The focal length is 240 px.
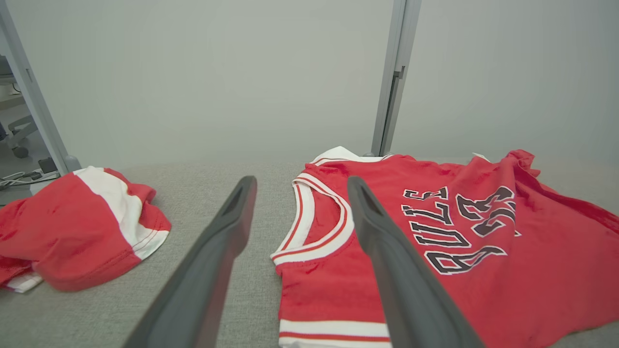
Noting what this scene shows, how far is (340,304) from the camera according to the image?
188 millimetres

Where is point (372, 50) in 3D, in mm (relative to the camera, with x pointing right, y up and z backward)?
(169, 314, -618)

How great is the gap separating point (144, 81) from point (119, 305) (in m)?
0.626

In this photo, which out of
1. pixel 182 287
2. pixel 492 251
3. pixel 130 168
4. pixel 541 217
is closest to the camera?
pixel 182 287

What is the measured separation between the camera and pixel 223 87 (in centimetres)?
64.5

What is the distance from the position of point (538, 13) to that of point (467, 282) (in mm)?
788

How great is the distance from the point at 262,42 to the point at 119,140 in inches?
20.73

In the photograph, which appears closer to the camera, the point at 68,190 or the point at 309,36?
the point at 68,190

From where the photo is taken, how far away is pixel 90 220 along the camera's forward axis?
0.249 m

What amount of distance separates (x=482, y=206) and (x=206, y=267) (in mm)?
346

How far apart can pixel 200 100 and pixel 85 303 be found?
0.568 meters

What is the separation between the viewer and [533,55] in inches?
24.85

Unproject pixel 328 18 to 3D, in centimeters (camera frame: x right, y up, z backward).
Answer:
(4.9, 37.4, -57.8)

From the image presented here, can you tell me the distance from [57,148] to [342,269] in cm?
97.5

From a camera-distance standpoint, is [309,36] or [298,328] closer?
[298,328]

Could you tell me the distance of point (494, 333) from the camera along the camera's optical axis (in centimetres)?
16.8

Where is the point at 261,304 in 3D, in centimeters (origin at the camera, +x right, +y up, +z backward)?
(-3.9, -11.4, -19.6)

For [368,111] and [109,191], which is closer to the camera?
[109,191]

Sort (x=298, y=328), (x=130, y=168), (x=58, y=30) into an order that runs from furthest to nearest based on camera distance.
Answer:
(x=58, y=30) > (x=130, y=168) > (x=298, y=328)

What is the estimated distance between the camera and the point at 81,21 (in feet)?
1.796

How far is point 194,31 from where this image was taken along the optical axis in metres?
0.577

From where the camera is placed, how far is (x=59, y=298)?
0.197 m

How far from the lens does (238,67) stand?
623mm
